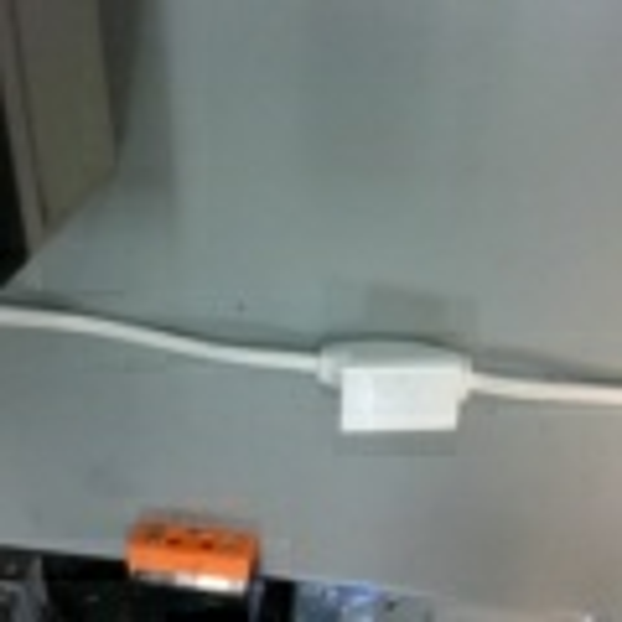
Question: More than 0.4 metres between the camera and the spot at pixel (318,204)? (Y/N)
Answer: N.

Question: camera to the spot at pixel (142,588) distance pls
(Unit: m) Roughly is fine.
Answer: 0.37 metres.

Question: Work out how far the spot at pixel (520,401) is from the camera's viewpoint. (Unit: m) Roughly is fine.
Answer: 0.31 metres.

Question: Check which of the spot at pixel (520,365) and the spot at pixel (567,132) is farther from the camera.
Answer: The spot at pixel (520,365).

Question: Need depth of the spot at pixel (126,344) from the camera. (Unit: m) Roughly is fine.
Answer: 0.32 metres.

